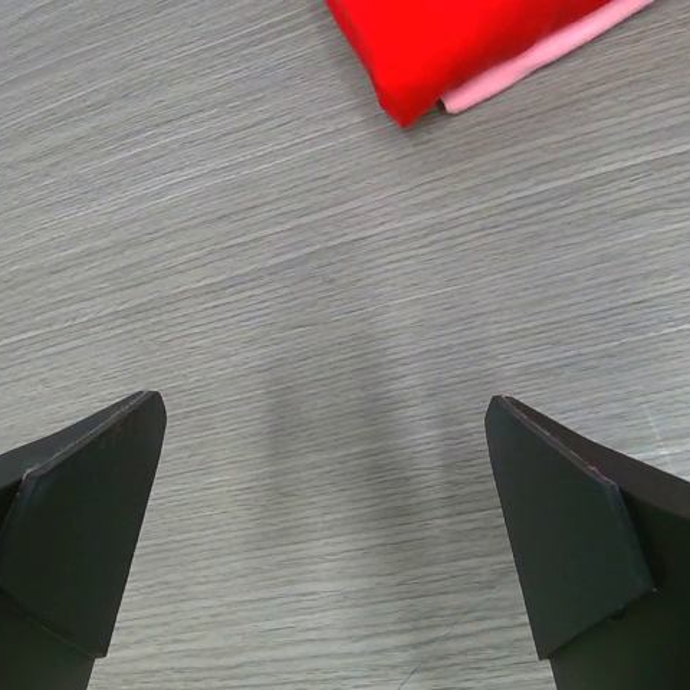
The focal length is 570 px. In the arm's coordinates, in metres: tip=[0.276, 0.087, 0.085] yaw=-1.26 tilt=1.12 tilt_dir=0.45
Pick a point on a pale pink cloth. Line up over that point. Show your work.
Pale pink cloth: at (577, 35)
Going straight down, the gripper lands at: (377, 432)
Error right in the picture ≈ 0.083 m
Error up in the picture ≈ 0.147 m
Picture right, in the arm's axes = (cos(yaw), sin(yaw)) = (cos(-1.26), sin(-1.26)) = (0.306, -0.952)
Picture up, in the arm's axes = (-sin(yaw), cos(yaw)) = (0.952, 0.306)
Move = error right * picture right + error up * picture up = 0.083 * (0.306, -0.952) + 0.147 * (0.952, 0.306) = (0.165, -0.034) m
New position = tip + move = (0.276, 0.087) + (0.165, -0.034) = (0.441, 0.053) m
Length of the move = sqrt(0.165^2 + (-0.034)^2) = 0.168 m
Lined up already (within 0.02 m)? 0.168 >= 0.02, so no
